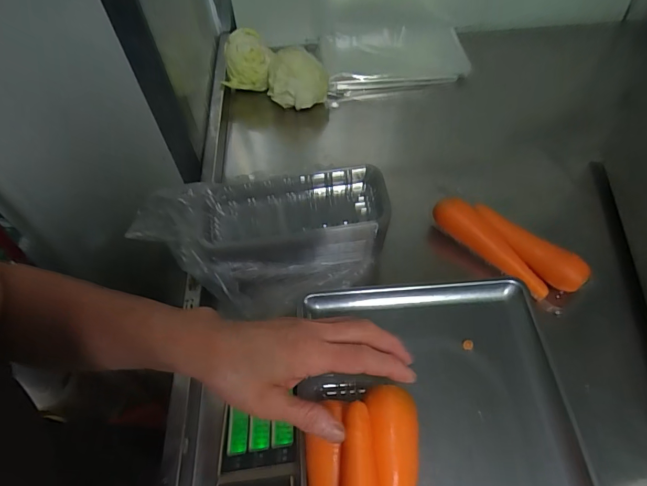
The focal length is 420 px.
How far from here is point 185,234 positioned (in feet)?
1.706

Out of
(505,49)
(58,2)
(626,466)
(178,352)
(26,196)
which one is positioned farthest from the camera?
(505,49)

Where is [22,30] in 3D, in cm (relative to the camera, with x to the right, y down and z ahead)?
(-37.9, -26.5, 54.4)

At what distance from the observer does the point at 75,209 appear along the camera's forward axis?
0.725 metres

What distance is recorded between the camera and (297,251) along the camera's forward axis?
1.798 feet

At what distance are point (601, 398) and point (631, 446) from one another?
58 mm

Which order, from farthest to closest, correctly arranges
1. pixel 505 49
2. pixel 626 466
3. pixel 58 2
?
1. pixel 505 49
2. pixel 58 2
3. pixel 626 466

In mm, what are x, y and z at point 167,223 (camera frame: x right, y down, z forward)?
(-200, -24, 535)

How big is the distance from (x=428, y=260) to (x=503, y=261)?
0.365 feet

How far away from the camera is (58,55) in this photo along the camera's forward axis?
0.570m

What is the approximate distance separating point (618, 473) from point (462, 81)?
28.38 inches

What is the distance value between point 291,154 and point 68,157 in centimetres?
41.7

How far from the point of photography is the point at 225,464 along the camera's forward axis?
0.423 metres

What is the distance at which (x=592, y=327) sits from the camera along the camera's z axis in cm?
53.9

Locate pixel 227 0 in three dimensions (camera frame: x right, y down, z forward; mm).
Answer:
(-210, -525, 955)

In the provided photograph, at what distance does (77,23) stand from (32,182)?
0.915 feet

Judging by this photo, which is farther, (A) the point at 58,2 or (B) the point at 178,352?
(A) the point at 58,2

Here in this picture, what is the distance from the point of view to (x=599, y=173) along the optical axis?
736 millimetres

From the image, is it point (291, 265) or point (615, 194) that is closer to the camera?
point (291, 265)

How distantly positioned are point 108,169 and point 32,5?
23.3 centimetres

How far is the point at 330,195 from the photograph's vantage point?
58.4cm

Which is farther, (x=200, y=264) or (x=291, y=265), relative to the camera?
(x=291, y=265)

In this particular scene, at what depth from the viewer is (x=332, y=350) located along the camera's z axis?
0.951ft
